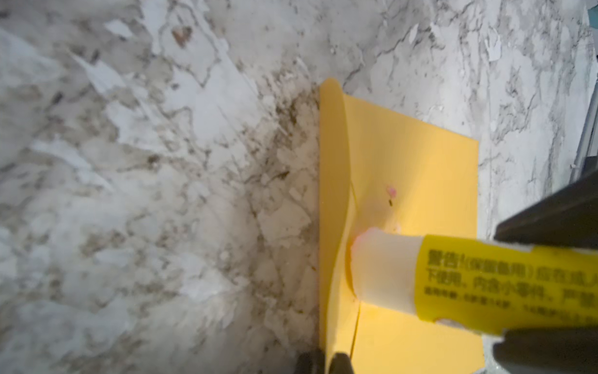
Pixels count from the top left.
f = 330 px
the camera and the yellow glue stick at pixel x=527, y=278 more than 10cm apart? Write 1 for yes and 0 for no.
0

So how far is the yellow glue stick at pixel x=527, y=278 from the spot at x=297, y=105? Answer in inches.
2.9in

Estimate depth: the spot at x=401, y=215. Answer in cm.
12.7cm

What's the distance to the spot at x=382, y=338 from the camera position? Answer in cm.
11.6cm

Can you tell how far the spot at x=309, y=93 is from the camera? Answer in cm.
10.4cm

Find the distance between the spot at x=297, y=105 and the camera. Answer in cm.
10.1cm

